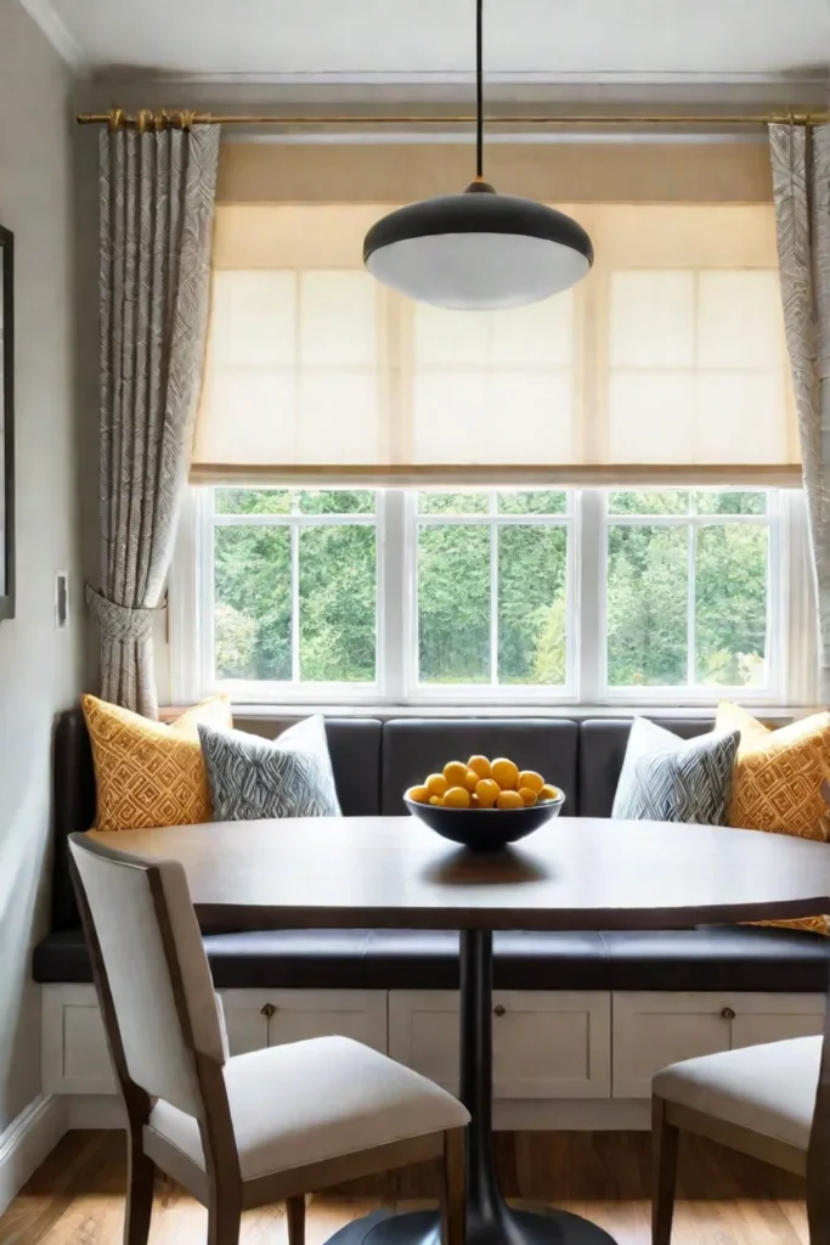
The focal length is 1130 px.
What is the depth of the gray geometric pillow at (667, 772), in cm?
307.6
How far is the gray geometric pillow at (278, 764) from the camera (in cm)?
309.2
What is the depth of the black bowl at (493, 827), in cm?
220.3
